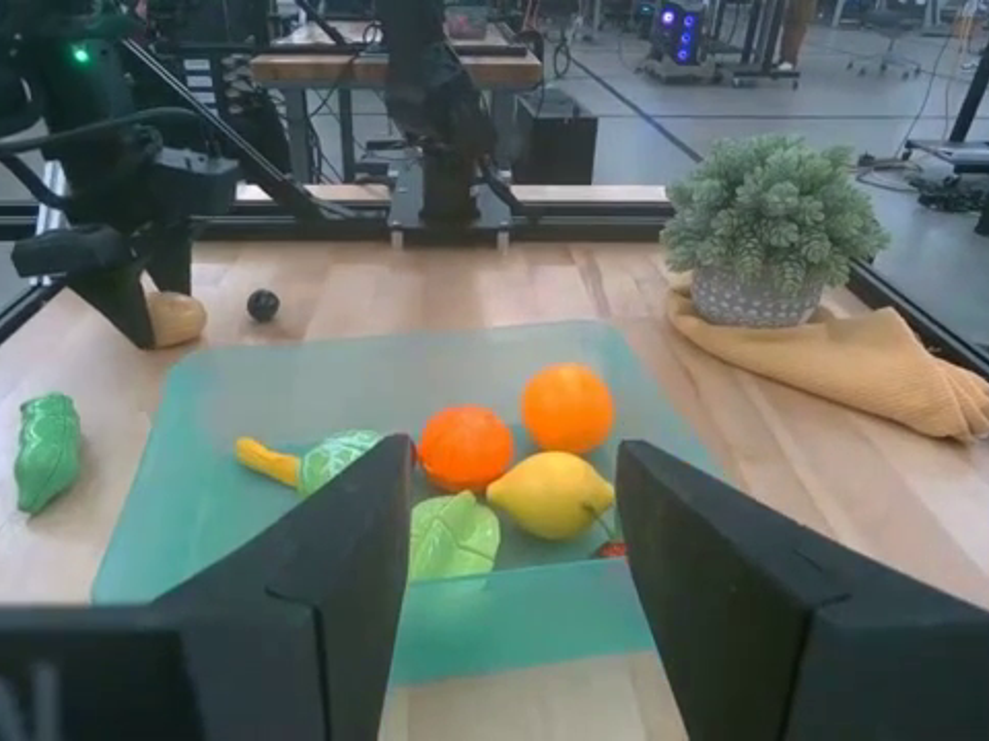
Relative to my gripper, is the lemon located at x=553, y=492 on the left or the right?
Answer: Right
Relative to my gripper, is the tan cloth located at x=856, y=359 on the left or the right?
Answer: Right
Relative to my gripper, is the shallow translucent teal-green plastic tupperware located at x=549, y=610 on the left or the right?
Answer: Right
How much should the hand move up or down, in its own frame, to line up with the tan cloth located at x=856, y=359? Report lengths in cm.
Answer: Down by 9.9 centimeters
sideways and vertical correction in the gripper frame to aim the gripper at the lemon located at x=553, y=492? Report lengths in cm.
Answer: Right by 3.6 centimeters, down by 11.7 centimeters
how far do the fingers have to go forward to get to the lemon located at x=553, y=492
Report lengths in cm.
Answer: ~18.7 centimeters
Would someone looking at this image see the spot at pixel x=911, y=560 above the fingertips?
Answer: No
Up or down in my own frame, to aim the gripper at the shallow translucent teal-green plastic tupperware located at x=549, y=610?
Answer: Down
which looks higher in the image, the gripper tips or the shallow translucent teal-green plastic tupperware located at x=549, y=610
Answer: The gripper tips
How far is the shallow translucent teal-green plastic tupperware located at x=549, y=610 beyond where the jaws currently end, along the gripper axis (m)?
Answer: ~0.113 meters
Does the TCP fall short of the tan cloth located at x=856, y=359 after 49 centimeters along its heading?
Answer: No
